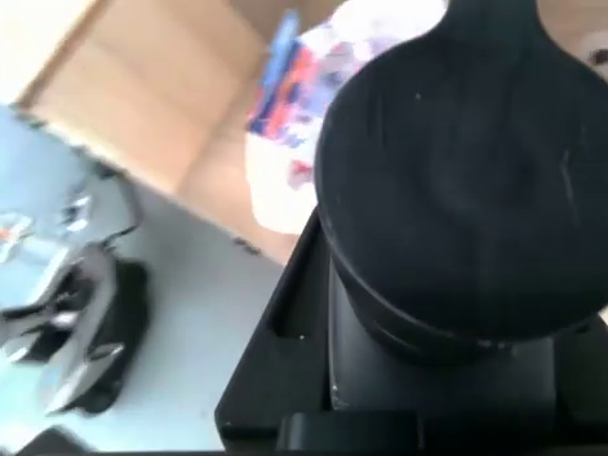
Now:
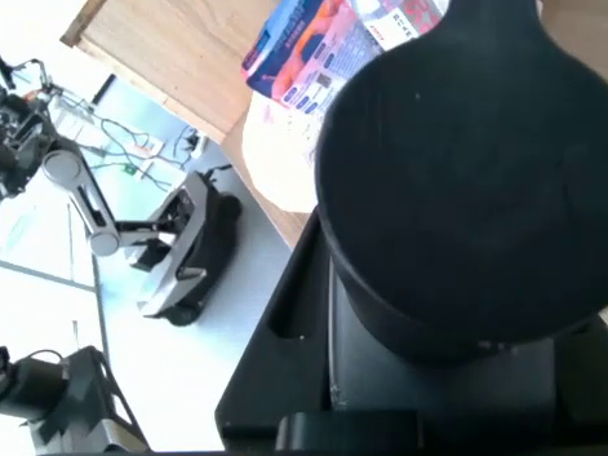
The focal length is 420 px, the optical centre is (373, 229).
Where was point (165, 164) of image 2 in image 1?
[39, 243]
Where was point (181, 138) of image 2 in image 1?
[54, 212]
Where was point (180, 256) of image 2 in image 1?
[87, 335]
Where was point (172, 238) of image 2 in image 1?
[72, 318]
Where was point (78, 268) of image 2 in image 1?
out of view
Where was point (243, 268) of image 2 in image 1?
[165, 333]
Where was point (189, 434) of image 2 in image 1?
out of view
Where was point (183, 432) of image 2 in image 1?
out of view
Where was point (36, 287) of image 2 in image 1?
out of view
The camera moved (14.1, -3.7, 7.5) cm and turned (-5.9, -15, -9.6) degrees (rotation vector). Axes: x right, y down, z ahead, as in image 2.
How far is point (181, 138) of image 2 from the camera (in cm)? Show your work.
Same point in image 1: (54, 212)
Lens distortion: small
Corrected for the turn = (54, 212) rotated by (5.9, 15, 9.6) degrees = (207, 136)
Disparity in x = 207 − 181 = 26 px
Pixels from centre = 207 − 373 = -166 px
Depth = (focal length × move right − pixels from centre × move ahead) ÷ disparity = (420 × 14.1 − (-166) × 7.5) ÷ 26 = (5922 − (-1245)) ÷ 26 = 7167 ÷ 26 = 275.7 cm
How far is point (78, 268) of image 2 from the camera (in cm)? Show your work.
Same point in image 1: out of view, so can't triangulate
Depth by eye ≈ 299.9 cm
